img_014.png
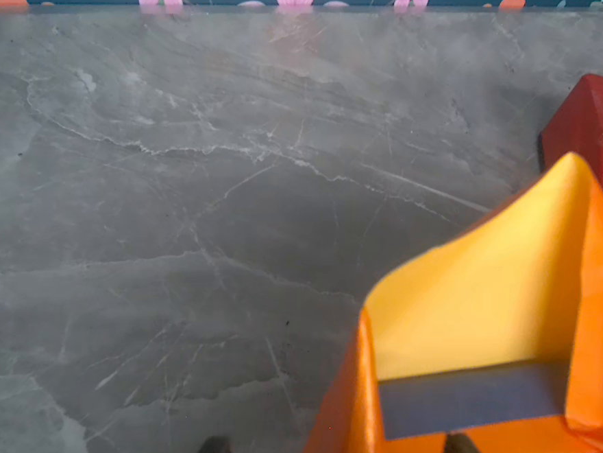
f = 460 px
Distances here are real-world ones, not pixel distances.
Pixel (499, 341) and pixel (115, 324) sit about 0.205 meters from each other.
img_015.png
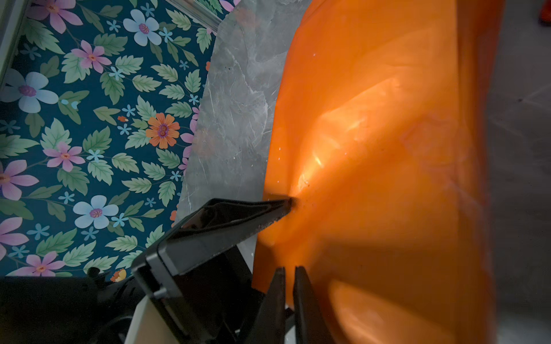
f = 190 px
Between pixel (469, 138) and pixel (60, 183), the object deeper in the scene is pixel (60, 183).
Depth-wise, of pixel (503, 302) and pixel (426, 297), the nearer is pixel (426, 297).
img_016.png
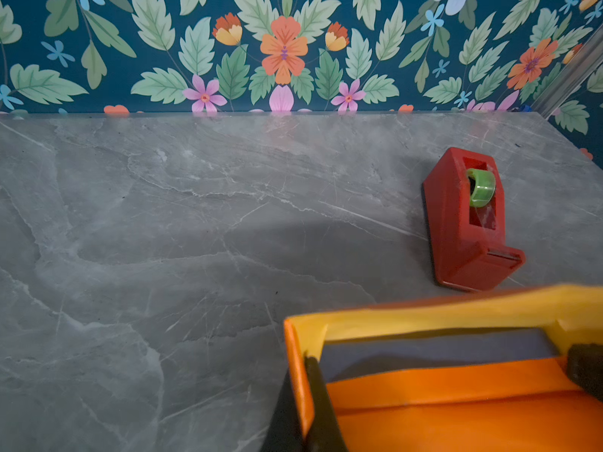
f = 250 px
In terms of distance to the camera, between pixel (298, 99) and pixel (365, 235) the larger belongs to pixel (298, 99).
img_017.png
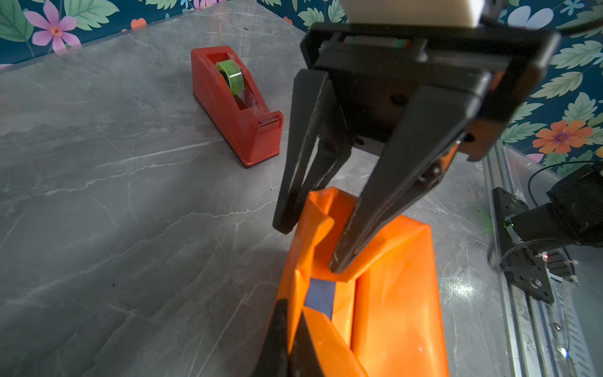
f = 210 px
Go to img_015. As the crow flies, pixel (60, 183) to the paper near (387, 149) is 0.743 meters.
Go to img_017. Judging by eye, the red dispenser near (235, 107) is 0.265 meters from the camera.
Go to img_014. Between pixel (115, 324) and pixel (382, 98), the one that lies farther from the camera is pixel (382, 98).
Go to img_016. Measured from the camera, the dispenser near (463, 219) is 0.266 meters away.
